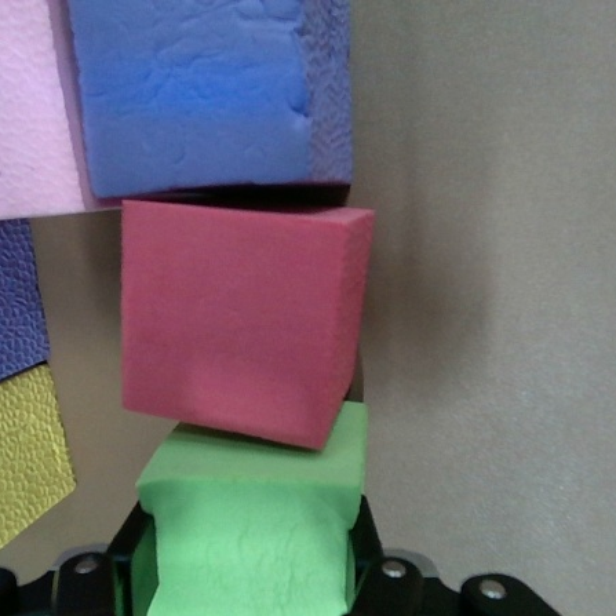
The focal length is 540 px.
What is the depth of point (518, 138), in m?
0.161
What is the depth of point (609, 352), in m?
0.169
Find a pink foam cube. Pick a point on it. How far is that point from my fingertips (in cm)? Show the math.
Where the fingertips would meet: pixel (254, 538), depth ≈ 16.4 cm
Pink foam cube: pixel (243, 302), depth ≈ 13.4 cm
Forward = object depth - fingertip depth = 13.4 - 16.4 = -3.0 cm
Right of the fingertips ≈ -0.1 cm
Down from the fingertips ≈ -7.1 cm
Distance = √(forward² + right² + down²) = √((-3.0)² + (-0.1)² + (-7.1)²) = 7.7 cm
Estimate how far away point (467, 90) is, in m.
0.162
